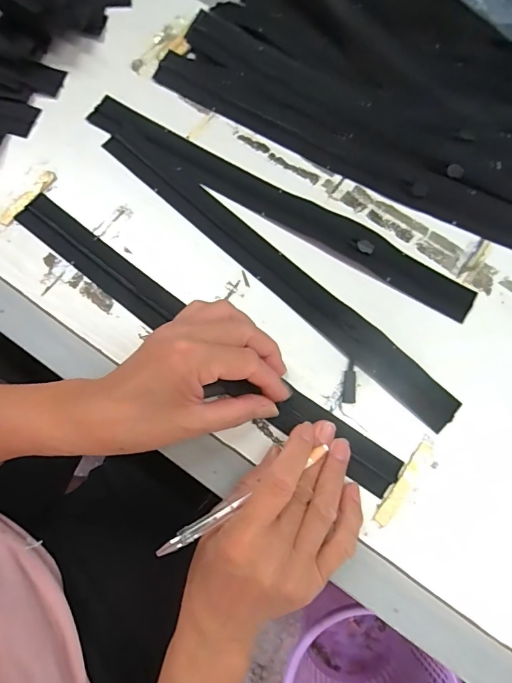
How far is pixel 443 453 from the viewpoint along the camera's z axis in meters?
0.304

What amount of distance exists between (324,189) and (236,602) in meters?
0.310

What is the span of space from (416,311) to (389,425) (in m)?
0.091

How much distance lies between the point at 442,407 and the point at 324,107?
265 mm

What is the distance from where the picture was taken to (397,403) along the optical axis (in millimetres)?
312

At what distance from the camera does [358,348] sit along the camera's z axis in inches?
12.68

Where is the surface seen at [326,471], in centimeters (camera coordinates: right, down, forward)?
(4.7, 8.6, 28.1)

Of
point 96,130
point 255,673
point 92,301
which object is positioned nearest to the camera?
point 92,301

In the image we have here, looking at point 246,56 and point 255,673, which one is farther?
point 255,673

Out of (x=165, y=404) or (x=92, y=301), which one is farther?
(x=92, y=301)

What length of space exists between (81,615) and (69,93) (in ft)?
1.425

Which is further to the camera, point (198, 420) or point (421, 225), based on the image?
point (421, 225)

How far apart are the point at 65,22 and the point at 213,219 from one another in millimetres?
220

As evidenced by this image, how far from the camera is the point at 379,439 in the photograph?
12.07 inches

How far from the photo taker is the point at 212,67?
0.377 meters

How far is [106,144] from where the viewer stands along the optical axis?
1.173ft

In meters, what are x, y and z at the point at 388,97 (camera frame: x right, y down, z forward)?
(0.109, -0.200, 0.347)

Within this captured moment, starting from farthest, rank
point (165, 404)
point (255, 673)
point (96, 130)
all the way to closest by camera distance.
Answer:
point (255, 673), point (96, 130), point (165, 404)

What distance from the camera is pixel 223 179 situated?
35.7cm

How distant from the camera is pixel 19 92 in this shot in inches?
14.31

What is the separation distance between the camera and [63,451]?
26.6 centimetres

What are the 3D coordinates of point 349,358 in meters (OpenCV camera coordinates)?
(0.071, 0.013, 0.320)

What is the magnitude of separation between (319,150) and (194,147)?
0.354 feet
